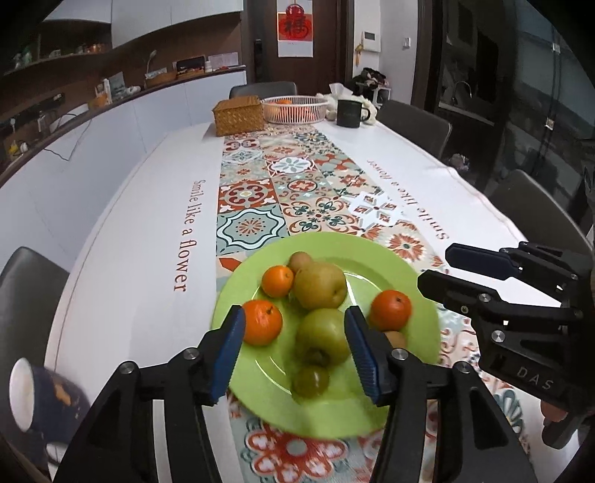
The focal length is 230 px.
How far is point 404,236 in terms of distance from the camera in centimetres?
30.2

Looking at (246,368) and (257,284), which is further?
(257,284)

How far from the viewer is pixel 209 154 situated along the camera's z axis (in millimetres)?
535

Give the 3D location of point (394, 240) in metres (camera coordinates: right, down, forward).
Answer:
(0.138, -0.017, 0.297)

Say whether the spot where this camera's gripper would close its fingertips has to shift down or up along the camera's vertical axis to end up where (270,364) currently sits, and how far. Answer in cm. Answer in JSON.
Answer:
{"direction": "down", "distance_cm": 6.1}

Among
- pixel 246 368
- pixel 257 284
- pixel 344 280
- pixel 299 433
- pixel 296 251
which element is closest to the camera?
pixel 299 433

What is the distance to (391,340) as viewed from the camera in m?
0.170

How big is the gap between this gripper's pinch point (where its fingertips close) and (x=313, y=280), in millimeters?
65

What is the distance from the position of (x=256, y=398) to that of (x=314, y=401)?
4.5 cm

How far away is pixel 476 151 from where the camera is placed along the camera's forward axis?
1722 mm

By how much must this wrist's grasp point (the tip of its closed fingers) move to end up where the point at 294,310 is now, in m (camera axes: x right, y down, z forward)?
(0.000, 0.022, 0.090)

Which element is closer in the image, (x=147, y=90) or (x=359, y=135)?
(x=359, y=135)

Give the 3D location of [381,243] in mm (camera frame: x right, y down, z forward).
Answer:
(116, -13, 293)

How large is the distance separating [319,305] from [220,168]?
0.402 m

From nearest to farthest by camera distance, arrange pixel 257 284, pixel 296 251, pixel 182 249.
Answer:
1. pixel 257 284
2. pixel 296 251
3. pixel 182 249

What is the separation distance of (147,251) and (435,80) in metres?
2.066

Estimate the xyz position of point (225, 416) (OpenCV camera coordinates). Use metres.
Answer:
(-0.059, 0.139, 0.152)

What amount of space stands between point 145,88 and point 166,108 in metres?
0.348

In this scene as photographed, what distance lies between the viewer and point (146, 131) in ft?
4.328

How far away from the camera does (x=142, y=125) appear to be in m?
1.275

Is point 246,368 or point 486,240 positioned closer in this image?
point 246,368

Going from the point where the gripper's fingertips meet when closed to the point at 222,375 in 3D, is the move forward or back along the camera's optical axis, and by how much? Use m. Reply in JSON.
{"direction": "back", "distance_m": 0.053}

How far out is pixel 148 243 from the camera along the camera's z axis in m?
0.300

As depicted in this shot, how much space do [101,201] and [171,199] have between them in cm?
93.5

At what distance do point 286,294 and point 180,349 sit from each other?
124mm

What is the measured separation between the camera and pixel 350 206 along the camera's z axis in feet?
1.154

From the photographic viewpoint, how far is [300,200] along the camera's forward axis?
36.3cm
